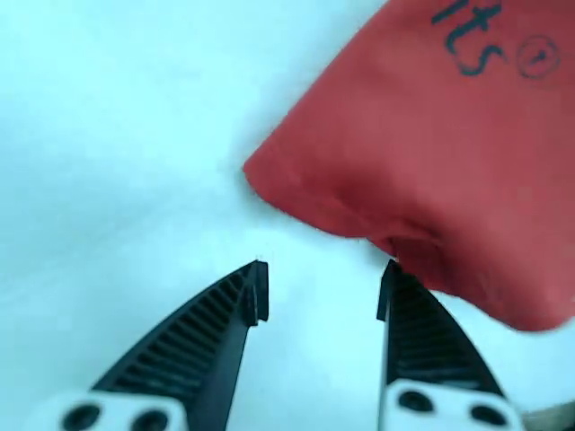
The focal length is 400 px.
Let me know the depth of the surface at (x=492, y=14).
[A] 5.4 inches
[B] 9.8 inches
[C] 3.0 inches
[A]

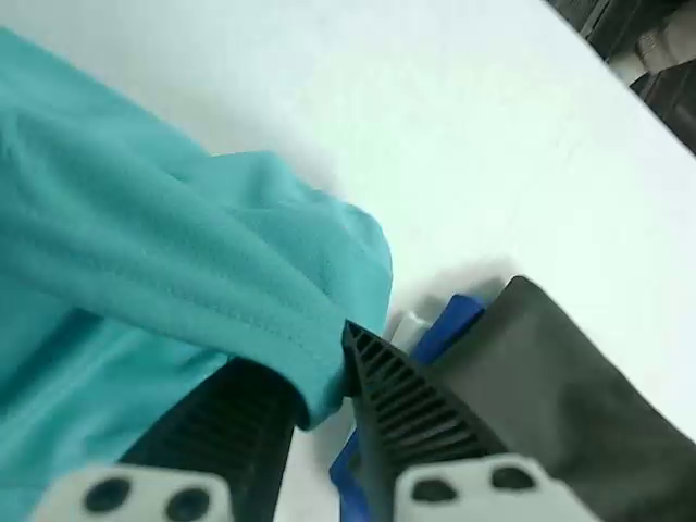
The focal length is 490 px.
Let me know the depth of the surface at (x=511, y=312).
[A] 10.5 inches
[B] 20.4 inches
[A]

